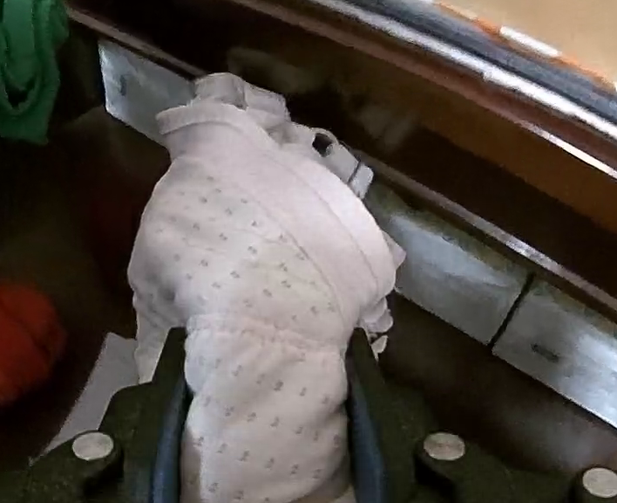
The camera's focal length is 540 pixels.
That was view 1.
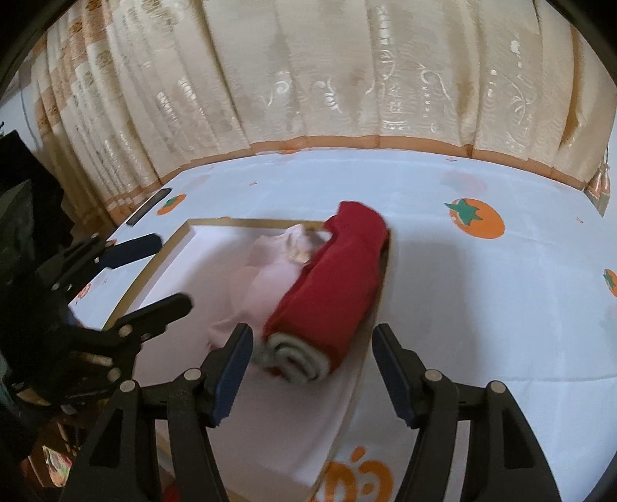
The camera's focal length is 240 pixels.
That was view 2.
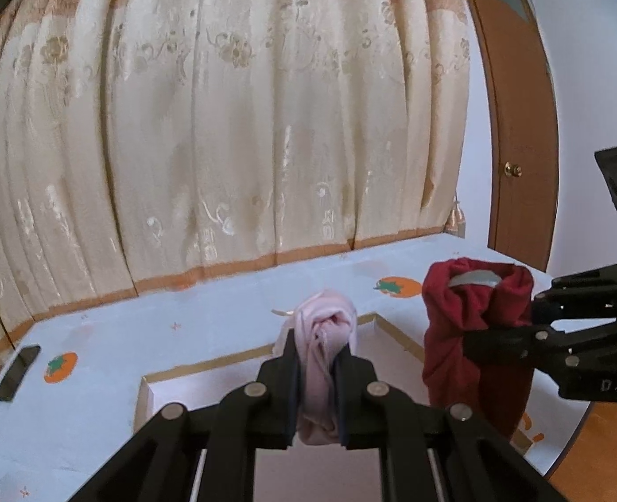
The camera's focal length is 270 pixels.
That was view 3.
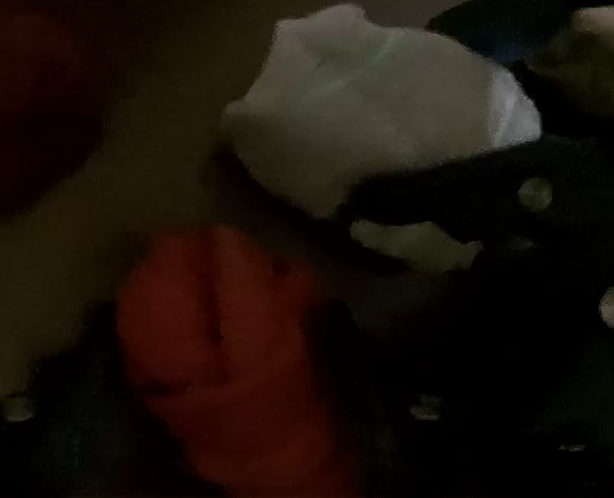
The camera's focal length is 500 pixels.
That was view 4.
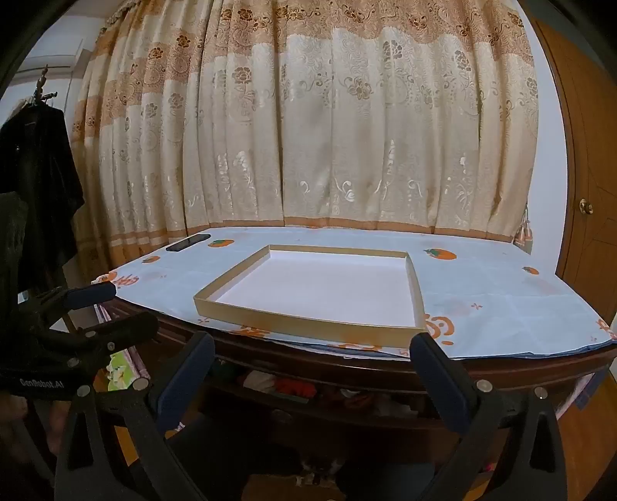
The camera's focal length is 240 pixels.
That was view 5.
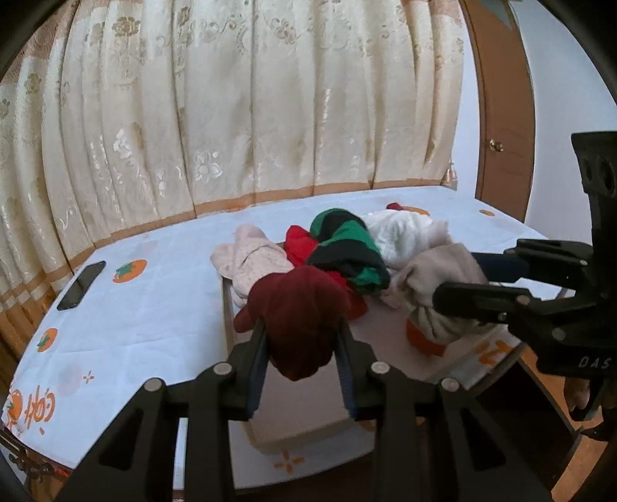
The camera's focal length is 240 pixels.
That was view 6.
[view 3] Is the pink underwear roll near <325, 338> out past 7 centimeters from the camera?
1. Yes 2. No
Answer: 1
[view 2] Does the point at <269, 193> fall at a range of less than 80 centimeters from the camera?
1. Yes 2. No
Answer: 1
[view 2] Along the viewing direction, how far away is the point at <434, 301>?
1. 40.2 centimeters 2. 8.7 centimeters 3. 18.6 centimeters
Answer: 3
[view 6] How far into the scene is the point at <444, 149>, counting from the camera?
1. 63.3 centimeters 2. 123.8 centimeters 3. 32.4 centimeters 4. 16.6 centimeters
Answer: 1
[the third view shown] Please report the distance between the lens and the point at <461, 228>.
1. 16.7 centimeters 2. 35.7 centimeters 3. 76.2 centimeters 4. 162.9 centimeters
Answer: 3
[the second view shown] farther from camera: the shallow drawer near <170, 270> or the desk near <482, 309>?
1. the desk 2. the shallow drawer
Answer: 2
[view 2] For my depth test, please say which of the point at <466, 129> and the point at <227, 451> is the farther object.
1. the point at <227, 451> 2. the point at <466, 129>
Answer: 2
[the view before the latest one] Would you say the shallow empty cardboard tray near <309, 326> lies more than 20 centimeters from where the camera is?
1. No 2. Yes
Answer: 2
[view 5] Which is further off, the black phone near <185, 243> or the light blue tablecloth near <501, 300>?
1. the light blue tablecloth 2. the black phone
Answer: 2
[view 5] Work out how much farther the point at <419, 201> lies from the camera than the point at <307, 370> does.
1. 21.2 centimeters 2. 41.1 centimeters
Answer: 2
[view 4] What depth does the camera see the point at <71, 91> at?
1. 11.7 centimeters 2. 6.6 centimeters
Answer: 1
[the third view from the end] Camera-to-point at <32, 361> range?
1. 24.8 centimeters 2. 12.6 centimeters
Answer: 2
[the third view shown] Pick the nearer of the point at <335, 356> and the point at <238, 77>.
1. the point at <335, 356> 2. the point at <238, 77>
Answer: 1
